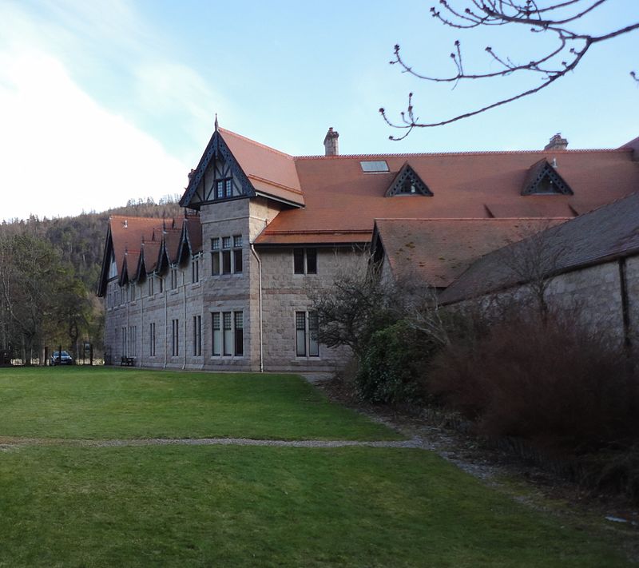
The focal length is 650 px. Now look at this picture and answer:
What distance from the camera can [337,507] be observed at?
7.52m

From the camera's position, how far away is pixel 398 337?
16.8 metres

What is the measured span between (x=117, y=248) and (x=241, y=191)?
22156 mm

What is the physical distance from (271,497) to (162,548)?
6.50 ft

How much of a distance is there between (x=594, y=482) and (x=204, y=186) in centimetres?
2732

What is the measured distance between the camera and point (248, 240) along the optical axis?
102ft

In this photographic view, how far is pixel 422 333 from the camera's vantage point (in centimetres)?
1611

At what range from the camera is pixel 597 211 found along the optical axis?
17.1 meters

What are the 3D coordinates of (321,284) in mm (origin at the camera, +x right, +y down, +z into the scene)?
(94, 38, 30906)

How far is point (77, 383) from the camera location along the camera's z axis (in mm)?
23766

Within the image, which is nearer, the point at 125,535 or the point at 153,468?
the point at 125,535

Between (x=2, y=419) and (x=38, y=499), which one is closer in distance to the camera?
(x=38, y=499)

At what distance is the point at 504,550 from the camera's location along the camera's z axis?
6.11 metres

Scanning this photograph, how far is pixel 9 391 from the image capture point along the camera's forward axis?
20.3 meters

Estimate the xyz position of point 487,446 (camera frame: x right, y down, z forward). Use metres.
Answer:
(2.89, 2.80, 11.26)

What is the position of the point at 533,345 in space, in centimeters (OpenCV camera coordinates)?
(296, 85, 906)

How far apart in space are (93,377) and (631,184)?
27.9 meters

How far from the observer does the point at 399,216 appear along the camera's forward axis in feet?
107

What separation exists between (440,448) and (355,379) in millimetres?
8064

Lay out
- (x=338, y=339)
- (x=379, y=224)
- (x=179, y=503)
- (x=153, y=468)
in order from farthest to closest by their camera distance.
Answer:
(x=379, y=224), (x=338, y=339), (x=153, y=468), (x=179, y=503)

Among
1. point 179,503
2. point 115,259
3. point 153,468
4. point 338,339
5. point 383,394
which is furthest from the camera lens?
point 115,259

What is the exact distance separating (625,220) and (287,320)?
19153 millimetres

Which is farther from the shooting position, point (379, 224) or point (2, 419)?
point (379, 224)
